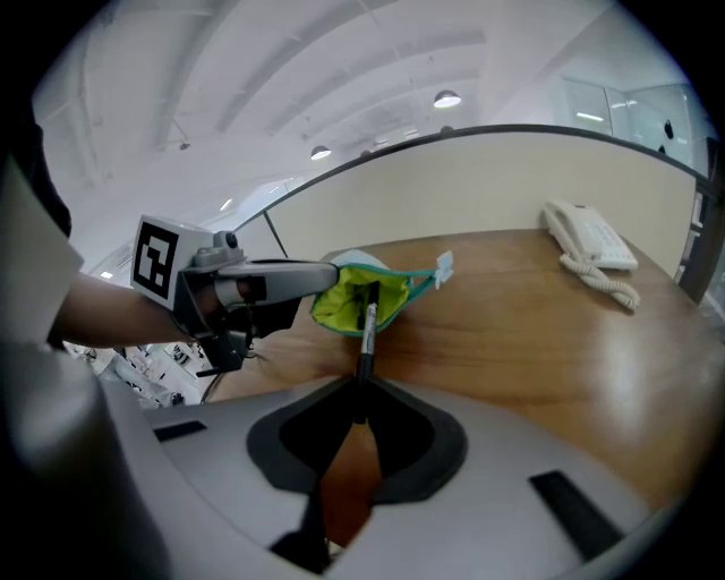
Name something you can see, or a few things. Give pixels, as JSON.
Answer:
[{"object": "black pen", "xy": [368, 325]}]

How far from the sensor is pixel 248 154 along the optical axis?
2929 millimetres

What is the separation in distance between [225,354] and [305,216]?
61.0 centimetres

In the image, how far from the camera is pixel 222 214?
362.4cm

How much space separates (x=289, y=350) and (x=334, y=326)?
0.143 metres

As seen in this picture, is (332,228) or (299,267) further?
(332,228)

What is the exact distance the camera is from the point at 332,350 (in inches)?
9.28

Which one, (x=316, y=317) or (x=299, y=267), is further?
(x=316, y=317)

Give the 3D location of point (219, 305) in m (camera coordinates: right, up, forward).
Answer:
(-0.127, -0.012, 0.122)

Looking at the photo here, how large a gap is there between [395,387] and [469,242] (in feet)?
1.357

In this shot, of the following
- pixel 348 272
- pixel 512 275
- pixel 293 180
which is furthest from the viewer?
pixel 293 180

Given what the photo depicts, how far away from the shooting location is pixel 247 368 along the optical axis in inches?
9.84

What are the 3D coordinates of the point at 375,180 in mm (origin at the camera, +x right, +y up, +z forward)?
(29, 324, 450)

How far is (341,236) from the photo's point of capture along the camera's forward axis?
0.609m

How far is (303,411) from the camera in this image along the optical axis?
6.0cm

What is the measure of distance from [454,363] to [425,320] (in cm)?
7.6

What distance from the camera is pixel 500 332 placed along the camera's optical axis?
17.0 cm

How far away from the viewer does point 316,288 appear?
0.146 m
